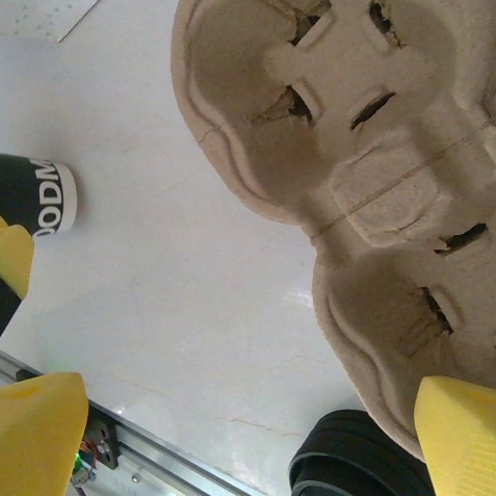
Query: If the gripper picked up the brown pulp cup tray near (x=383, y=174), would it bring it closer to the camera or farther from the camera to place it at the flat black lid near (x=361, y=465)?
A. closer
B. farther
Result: B
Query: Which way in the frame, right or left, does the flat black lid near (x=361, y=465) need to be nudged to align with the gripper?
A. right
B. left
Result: B
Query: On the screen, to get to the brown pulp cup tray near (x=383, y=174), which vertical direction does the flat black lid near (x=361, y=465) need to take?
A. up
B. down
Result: A
